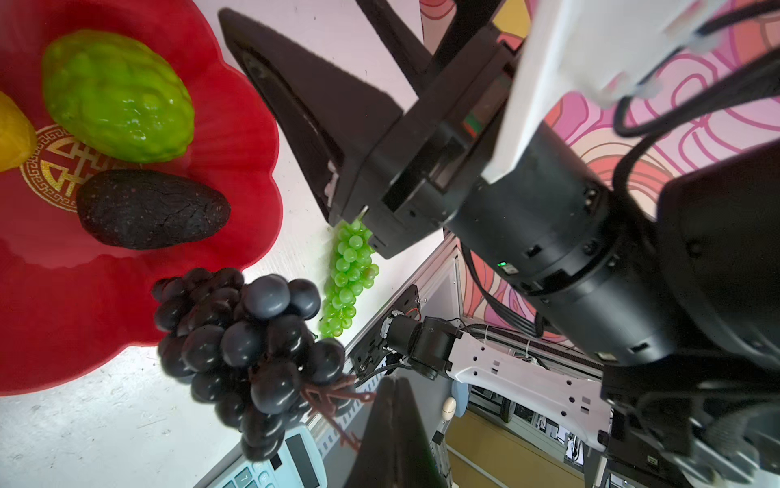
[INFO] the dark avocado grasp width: 0.053 m
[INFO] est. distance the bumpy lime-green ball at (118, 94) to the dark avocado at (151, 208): 0.066 m
